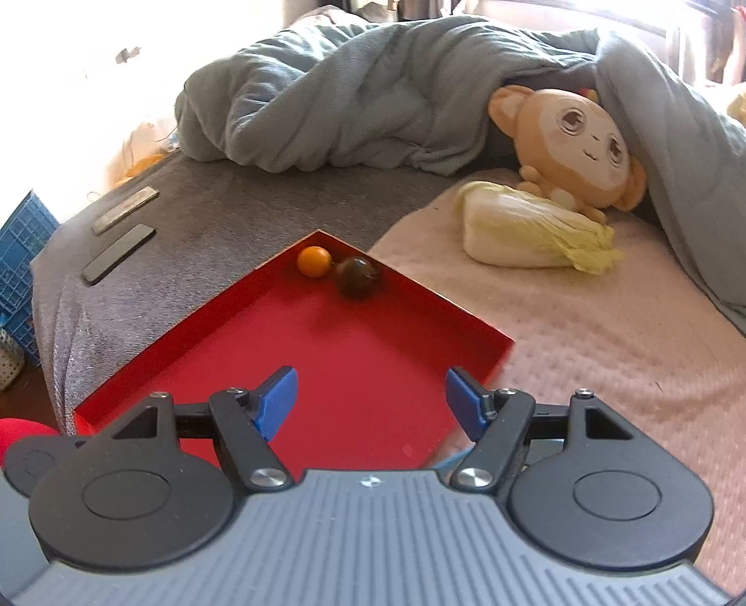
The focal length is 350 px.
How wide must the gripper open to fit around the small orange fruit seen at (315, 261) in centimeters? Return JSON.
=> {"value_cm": 3.9}
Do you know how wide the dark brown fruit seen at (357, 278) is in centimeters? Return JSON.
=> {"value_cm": 4.2}
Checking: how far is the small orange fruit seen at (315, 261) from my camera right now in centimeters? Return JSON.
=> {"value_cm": 35.5}
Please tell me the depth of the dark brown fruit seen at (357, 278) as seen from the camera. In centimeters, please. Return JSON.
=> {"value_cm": 32.6}
